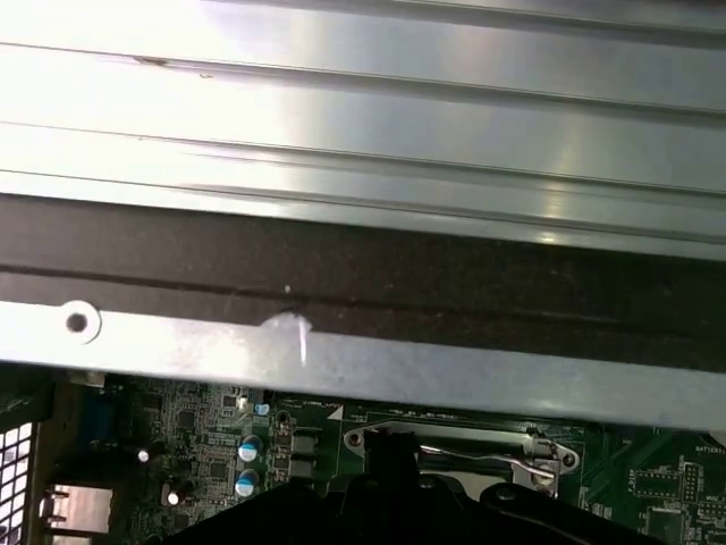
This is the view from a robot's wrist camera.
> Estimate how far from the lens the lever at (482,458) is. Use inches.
The depth is 7.6 inches.
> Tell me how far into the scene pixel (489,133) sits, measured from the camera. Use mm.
About 220 millimetres from the camera.
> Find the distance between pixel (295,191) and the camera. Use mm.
Roughly 220 millimetres from the viewpoint.
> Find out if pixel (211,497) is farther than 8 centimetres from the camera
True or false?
true
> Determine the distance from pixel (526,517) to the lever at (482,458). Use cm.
Approximately 9.6 centimetres.
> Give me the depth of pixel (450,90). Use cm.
That's 22.1 centimetres.
